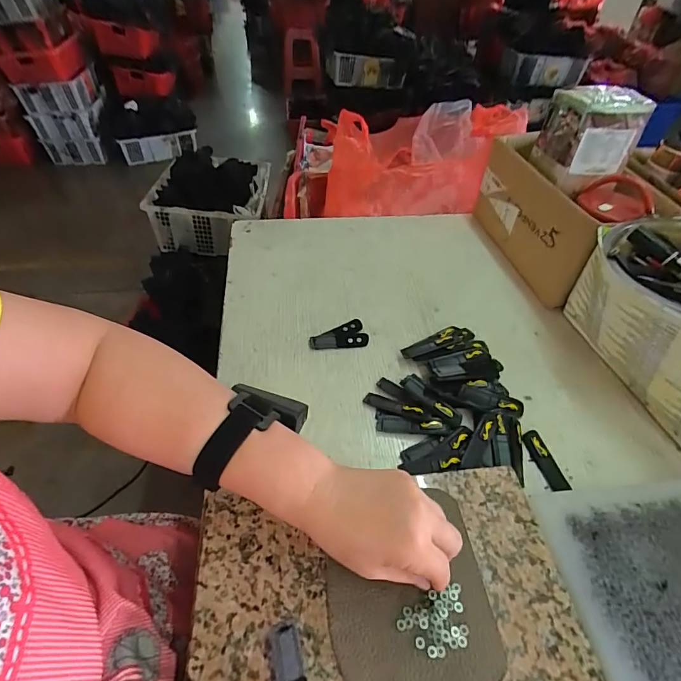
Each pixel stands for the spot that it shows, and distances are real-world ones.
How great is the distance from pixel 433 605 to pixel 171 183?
1.347 m

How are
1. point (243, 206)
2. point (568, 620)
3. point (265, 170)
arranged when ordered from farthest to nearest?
point (265, 170), point (243, 206), point (568, 620)

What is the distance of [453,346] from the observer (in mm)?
519

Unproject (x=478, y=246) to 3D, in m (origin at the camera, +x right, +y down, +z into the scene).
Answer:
(0.243, -0.167, 0.708)

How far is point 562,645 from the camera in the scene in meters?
0.302

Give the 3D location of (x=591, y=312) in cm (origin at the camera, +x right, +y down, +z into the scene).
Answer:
(33.0, -3.8, 52.6)

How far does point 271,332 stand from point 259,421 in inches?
10.08

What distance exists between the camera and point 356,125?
0.949 meters

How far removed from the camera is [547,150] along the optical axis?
0.604 metres

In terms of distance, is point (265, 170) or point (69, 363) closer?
point (69, 363)

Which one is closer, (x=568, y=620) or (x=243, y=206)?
(x=568, y=620)

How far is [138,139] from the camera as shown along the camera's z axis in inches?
92.08

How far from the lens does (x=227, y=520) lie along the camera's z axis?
35.4 cm

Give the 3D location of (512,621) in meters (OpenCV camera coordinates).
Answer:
(0.132, 0.217, 0.311)

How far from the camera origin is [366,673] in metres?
0.286

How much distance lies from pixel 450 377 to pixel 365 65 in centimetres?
221.3

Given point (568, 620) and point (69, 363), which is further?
point (568, 620)

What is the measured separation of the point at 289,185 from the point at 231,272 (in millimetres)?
482

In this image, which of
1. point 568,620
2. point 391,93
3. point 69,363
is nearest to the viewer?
point 69,363

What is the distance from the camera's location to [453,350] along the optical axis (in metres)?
0.514

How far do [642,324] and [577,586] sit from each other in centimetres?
28.4

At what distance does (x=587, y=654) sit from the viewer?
29.9cm

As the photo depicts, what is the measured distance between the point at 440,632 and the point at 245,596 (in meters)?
0.150
